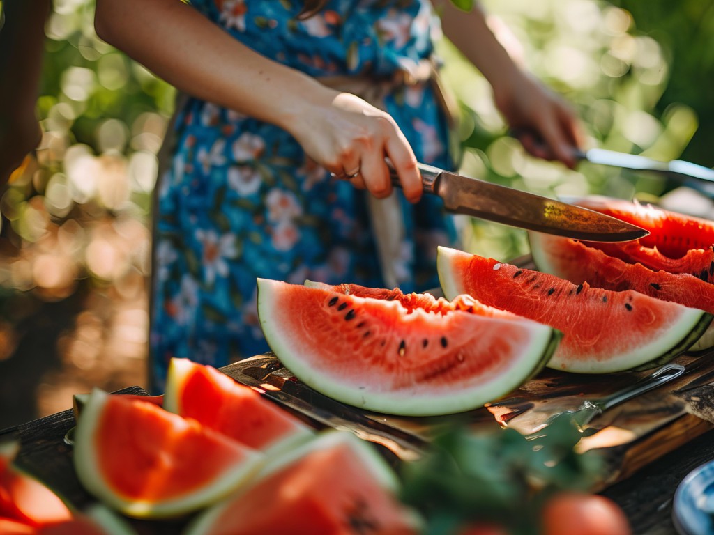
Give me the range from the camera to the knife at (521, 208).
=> 0.853 m
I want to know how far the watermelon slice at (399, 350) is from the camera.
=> 0.771 m
